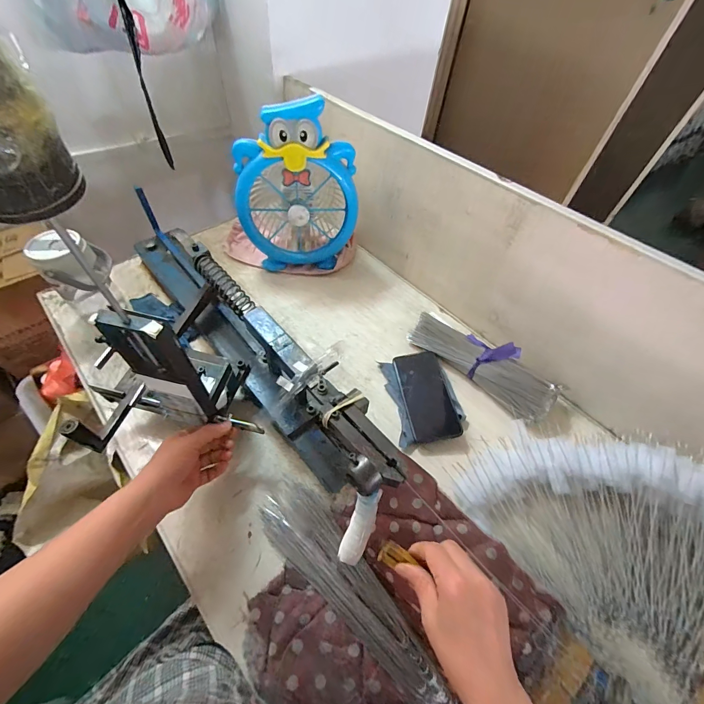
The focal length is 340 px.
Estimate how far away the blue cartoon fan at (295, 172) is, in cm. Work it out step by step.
Opposite edges: (303, 97), (303, 269)
Real size parallel to the image plane ≈ 32.9 cm
Size in pixels = 269 - 97 = 172 px
Depth = focal length × real size / size in pixels = 340 × 32.9 / 172 = 65.0 cm
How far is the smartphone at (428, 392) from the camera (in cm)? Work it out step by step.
Opposite edges: (417, 353), (440, 441)
Real size parallel to the image plane ≈ 15.2 cm
Size in pixels = √((440 - 417)² + (441 - 353)²) = 91 px
Depth = focal length × real size / size in pixels = 340 × 15.2 / 91 = 56.8 cm
